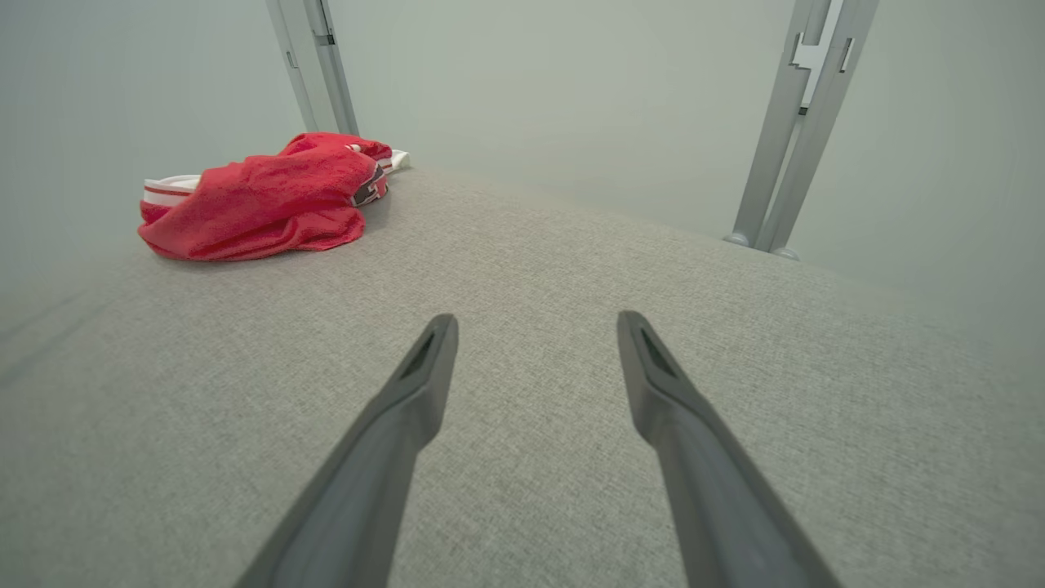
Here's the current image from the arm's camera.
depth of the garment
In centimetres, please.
Approximately 30.5 centimeters.

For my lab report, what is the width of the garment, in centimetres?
Approximately 7.5 centimeters.

